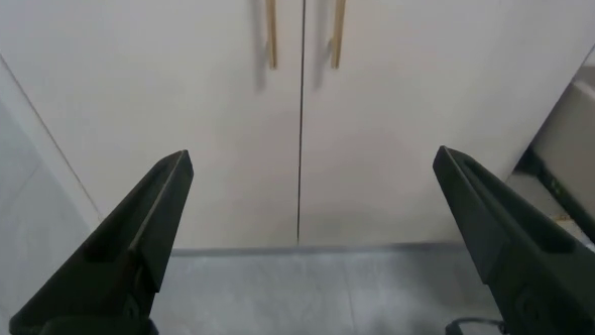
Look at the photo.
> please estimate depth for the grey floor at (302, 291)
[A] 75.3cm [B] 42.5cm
[A] 75.3cm
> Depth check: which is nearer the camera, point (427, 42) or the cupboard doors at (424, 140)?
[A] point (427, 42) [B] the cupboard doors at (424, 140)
[A] point (427, 42)
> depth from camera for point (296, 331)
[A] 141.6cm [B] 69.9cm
[B] 69.9cm
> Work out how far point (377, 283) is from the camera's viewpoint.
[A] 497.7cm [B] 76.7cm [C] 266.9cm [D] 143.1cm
[B] 76.7cm
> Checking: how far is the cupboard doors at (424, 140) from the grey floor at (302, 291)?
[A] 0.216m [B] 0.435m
[B] 0.435m
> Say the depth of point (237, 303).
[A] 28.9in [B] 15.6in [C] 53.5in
[A] 28.9in
